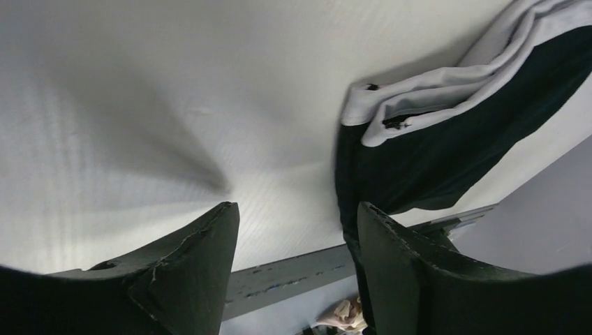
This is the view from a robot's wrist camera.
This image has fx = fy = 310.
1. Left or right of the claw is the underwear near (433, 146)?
right
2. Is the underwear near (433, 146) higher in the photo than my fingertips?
yes
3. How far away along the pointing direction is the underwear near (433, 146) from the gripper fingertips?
about 5.5 centimeters
